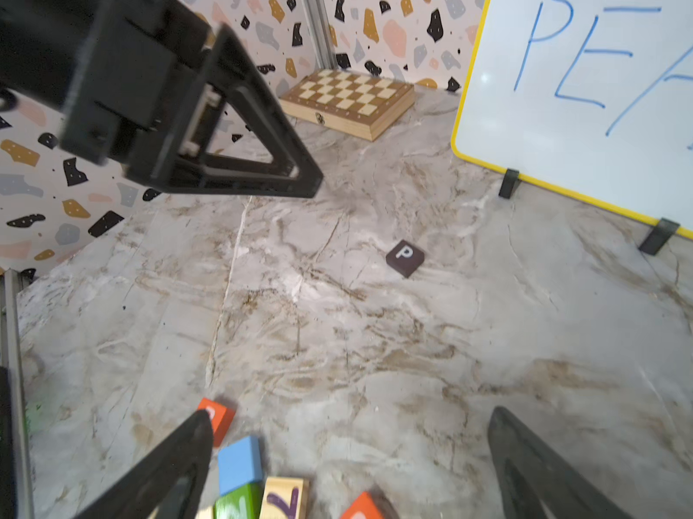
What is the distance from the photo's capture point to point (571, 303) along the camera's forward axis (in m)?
0.26

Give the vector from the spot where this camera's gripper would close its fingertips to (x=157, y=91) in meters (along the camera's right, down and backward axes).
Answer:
(-0.067, -0.104, -0.006)

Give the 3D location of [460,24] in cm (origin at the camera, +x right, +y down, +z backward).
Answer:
(18.3, -35.3, -46.3)

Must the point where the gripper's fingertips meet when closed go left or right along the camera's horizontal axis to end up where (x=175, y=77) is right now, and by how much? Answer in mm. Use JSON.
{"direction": "left", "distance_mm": 63}

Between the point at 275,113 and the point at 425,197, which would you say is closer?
the point at 275,113

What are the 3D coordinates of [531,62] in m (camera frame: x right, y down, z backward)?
(0.188, -0.186, -0.291)

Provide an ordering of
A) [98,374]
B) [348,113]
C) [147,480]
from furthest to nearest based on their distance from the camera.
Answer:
[348,113], [98,374], [147,480]

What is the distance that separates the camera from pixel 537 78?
29.3 cm

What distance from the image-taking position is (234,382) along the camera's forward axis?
0.29 m

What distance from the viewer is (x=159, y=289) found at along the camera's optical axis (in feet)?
1.28

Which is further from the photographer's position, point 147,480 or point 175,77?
point 175,77

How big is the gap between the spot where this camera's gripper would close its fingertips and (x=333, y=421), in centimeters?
17.3

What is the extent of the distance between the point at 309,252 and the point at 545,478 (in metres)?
0.32

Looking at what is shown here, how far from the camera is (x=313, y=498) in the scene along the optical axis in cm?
22.1

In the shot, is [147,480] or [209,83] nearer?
[147,480]

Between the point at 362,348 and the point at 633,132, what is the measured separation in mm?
304

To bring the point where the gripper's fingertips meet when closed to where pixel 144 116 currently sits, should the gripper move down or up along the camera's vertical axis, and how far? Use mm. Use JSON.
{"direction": "up", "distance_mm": 97}

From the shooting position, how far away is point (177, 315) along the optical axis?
35.6 centimetres

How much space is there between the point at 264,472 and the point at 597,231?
1.236 feet

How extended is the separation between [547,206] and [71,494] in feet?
1.76

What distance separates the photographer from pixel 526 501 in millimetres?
79

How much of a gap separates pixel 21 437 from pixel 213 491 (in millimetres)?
241

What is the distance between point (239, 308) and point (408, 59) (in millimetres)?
534

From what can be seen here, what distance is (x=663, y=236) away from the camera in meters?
0.25

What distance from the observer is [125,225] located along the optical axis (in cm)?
49.5

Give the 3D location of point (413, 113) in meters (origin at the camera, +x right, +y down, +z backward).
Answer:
(0.114, -0.232, -0.494)

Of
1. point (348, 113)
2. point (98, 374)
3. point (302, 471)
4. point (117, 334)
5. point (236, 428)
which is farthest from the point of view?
point (348, 113)
